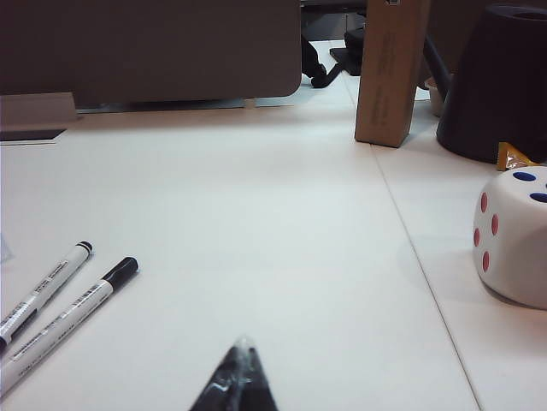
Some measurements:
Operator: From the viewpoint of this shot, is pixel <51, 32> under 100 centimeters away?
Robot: yes
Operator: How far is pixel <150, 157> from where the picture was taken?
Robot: 58 centimeters
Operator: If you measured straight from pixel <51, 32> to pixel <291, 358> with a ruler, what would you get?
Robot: 70 centimeters
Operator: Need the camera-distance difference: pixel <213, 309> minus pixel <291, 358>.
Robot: 4 centimeters
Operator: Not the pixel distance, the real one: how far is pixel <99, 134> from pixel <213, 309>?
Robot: 49 centimeters
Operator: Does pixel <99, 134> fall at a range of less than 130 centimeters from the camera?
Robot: yes
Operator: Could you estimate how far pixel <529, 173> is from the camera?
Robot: 30 centimeters
